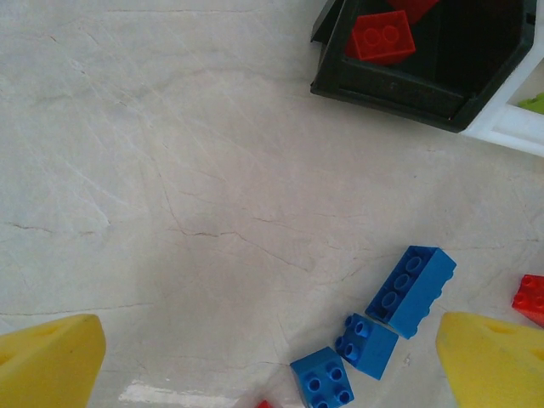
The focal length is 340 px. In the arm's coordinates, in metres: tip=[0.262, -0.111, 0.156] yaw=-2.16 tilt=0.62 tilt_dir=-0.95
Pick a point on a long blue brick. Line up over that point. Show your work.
Long blue brick: at (410, 291)
Spot straight below the gripper: (217, 281)
Gap right in the picture ≈ 0.125 m
Gap up in the picture ≈ -0.007 m
Picture right, in the arm's axes = (cos(yaw), sin(yaw)) = (cos(-2.16), sin(-2.16)) = (-0.556, -0.831)
Picture up, in the arm's axes = (-sin(yaw), cos(yaw)) = (0.831, -0.556)
Move = gap right × picture right + gap up × picture up = 0.125 × (-0.556, -0.831) + (-0.007) × (0.831, -0.556) = (-0.075, -0.100) m
Target = tip + move = (0.262, -0.111) + (-0.075, -0.100) = (0.187, -0.211) m
Distance to move = √((-0.075)² + (-0.100)²) = 0.125 m
Lined up to begin with (within 0.02 m)? 0.125 ≥ 0.02, so no
